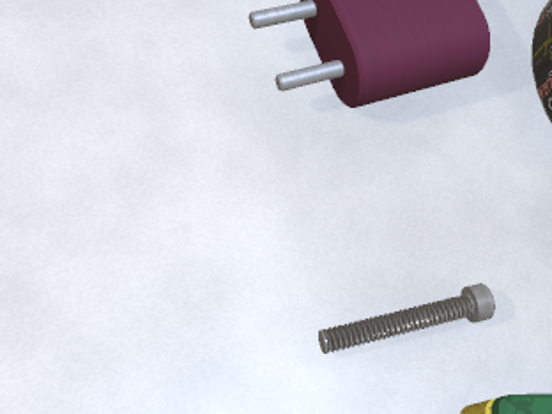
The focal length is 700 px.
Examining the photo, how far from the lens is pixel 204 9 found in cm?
19.8

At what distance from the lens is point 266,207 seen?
0.180m

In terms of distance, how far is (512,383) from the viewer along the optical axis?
171mm

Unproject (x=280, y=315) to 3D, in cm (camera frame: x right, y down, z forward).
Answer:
(0.2, 2.6, 17.0)

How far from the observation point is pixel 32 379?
15.9 cm

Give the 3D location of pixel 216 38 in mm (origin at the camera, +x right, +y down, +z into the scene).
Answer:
(-15, -46, 195)

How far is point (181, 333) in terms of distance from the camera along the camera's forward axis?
166 millimetres

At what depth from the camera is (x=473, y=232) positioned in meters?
0.185

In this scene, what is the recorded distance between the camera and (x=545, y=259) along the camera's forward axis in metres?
0.185

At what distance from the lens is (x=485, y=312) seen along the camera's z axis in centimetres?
16.8

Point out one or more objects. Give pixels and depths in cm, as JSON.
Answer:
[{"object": "plug", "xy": [386, 23], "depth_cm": 17.7}, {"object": "bolt", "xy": [411, 319], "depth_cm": 16.6}]
